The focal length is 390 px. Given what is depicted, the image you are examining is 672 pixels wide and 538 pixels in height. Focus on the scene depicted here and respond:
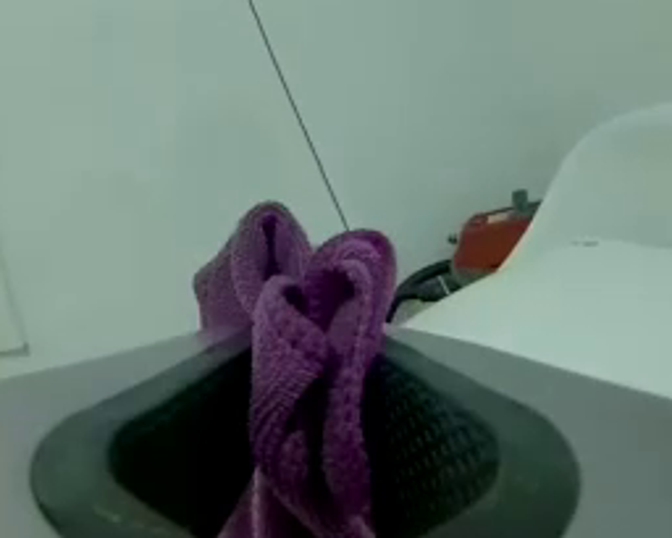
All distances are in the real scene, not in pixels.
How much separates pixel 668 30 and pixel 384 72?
26.69 inches

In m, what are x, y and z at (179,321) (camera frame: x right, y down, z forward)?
(-0.378, 0.142, 0.972)

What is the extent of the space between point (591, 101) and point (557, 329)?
735mm

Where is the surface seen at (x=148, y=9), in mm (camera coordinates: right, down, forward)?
(-460, -597, 743)

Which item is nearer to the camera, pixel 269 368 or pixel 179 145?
pixel 269 368

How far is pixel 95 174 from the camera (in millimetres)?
824

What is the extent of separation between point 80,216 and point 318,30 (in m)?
0.758

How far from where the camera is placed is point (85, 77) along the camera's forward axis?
0.751 metres

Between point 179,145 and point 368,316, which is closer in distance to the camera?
point 368,316

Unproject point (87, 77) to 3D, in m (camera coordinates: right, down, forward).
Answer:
(-0.594, -0.415, 0.753)

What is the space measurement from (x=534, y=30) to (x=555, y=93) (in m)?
0.185

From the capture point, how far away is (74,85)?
75.0cm

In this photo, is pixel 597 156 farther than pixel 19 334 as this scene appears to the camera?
No

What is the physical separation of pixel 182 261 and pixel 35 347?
45.1 cm

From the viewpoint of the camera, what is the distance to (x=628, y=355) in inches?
13.54

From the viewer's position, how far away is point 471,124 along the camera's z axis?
105.7cm

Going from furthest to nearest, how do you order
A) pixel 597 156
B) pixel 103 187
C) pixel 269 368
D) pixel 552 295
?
pixel 103 187 > pixel 597 156 > pixel 552 295 > pixel 269 368

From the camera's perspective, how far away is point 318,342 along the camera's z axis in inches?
3.80

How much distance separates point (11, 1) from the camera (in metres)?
0.638

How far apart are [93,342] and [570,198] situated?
106.4cm

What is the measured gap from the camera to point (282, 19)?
0.838 meters

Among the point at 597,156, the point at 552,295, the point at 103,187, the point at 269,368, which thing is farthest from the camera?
the point at 103,187

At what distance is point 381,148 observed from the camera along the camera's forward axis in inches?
39.23
